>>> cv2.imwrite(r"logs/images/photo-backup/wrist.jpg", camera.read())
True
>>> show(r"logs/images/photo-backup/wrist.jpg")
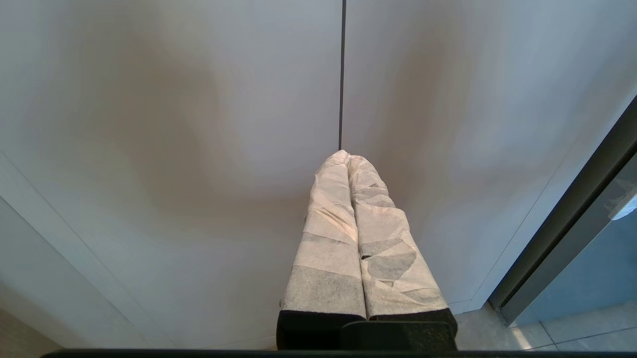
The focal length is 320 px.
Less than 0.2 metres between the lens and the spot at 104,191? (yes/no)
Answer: no
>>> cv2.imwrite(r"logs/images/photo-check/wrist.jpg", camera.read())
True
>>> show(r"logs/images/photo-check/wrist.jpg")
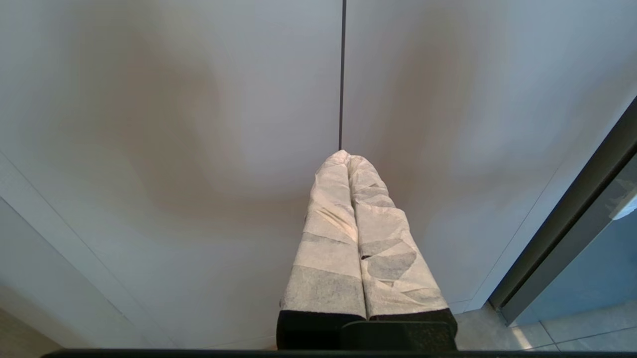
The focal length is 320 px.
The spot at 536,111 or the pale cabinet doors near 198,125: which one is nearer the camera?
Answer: The pale cabinet doors near 198,125, it seems.
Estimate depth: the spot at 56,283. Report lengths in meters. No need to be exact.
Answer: 0.55 metres.
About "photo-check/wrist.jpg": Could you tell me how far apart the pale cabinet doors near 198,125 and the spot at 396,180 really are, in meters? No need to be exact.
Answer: That's roughly 0.36 metres.
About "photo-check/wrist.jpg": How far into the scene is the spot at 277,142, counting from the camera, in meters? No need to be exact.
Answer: The spot at 277,142 sits about 0.49 metres away.
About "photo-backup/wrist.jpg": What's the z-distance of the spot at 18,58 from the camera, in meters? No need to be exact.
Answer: The depth is 0.35 metres.
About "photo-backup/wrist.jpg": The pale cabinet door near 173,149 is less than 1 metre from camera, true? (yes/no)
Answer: yes
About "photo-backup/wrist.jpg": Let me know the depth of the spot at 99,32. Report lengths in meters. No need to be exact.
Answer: Close to 0.34 metres.
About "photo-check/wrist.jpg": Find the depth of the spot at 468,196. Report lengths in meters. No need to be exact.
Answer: Roughly 0.68 metres from the viewpoint.
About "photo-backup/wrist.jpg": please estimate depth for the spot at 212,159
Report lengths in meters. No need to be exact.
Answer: 0.49 metres or so.
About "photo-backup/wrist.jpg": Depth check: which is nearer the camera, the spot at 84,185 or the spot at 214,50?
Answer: The spot at 214,50 is nearer.
